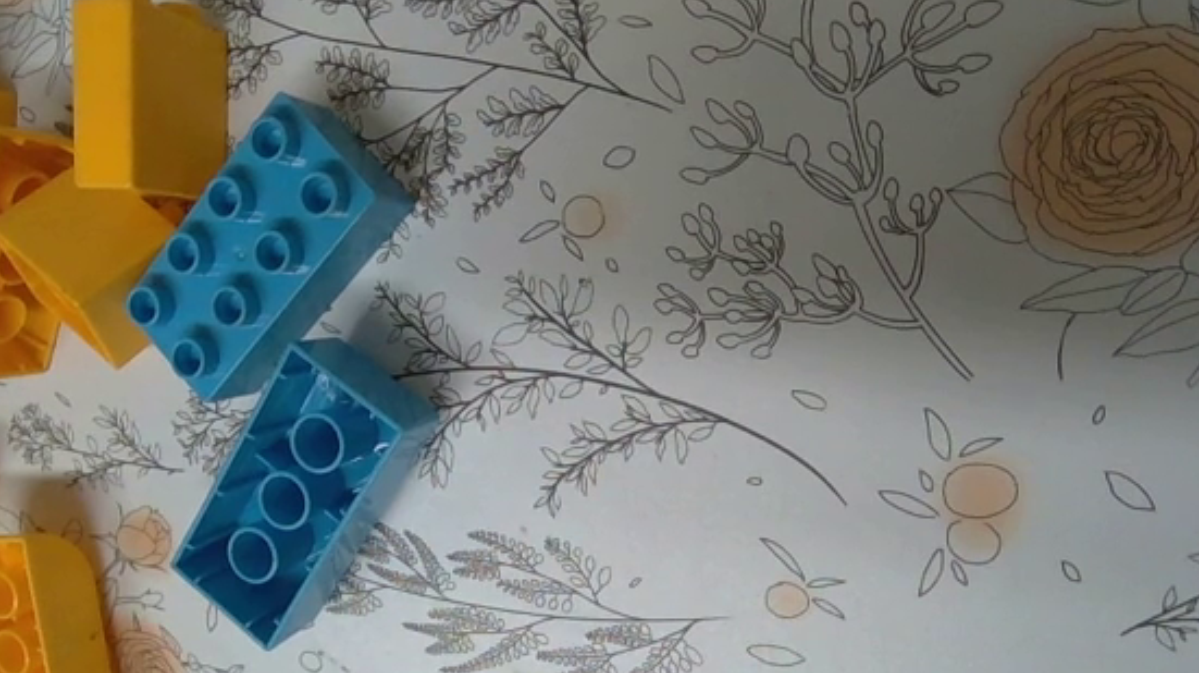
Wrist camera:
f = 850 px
> What does the blue lego at (299, 207) measure across?
The blue lego at (299, 207) is approximately 3.5 cm in width.
> What's the biggest dimension of the blue lego at (299, 207)?
The longest visible dimension of the blue lego at (299, 207) is 6.3 cm.
